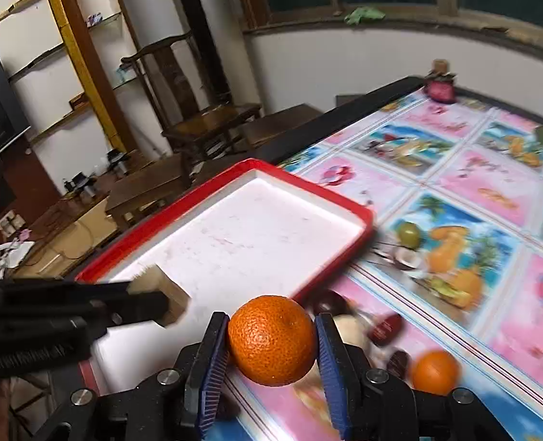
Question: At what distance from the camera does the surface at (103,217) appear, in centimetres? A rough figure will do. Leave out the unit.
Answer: 153

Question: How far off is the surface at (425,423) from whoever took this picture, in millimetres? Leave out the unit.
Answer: 58

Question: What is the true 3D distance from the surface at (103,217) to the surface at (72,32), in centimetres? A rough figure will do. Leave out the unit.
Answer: 122

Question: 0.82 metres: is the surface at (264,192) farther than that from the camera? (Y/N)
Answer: N.

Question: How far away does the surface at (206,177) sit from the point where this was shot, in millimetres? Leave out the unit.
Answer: 1037

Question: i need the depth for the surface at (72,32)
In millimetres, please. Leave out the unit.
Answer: 1231

